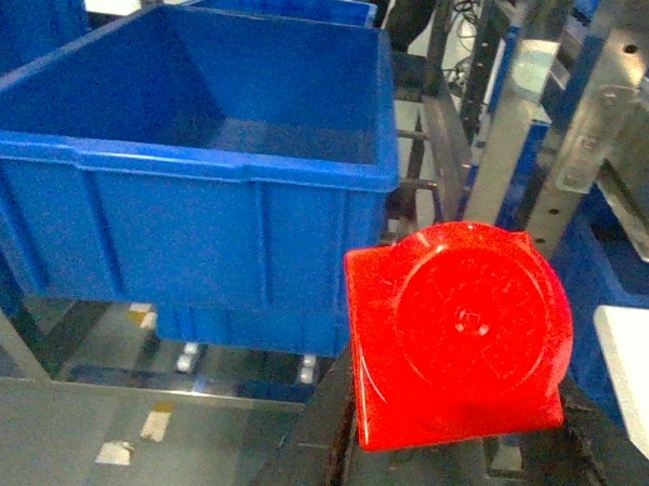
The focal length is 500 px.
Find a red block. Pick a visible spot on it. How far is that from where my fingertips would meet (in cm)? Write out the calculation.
Where the fingertips would meet: pixel (441, 356), depth ≈ 10.1 cm
Red block: pixel (458, 309), depth ≈ 7.1 cm
Ahead = object depth − fingertip depth = 7.1 − 10.1 = -3.0 cm
Right of the fingertips ≈ 0.0 cm
Down from the fingertips ≈ -1.4 cm
Straight-line distance = √(ahead² + right² + down²) = √((-3.0)² + 0.0² + (-1.4)²) = 3.3 cm
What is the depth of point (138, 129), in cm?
66.4
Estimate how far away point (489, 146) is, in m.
0.49
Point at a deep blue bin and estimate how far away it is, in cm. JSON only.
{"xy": [250, 1], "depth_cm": 107.2}
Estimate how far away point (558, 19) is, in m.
0.42
